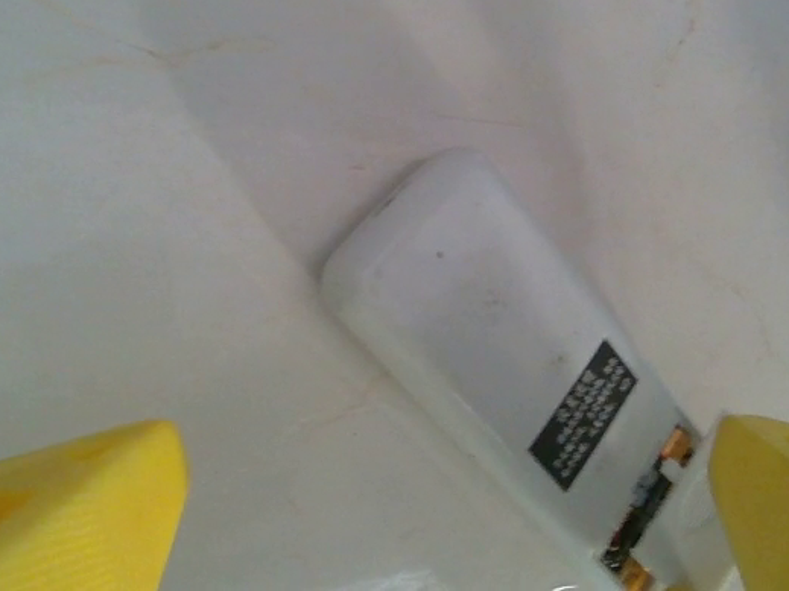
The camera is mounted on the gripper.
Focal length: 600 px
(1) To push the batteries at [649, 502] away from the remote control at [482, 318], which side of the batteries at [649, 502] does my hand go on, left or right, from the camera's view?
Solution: Left.
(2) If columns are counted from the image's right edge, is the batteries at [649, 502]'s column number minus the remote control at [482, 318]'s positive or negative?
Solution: Negative.
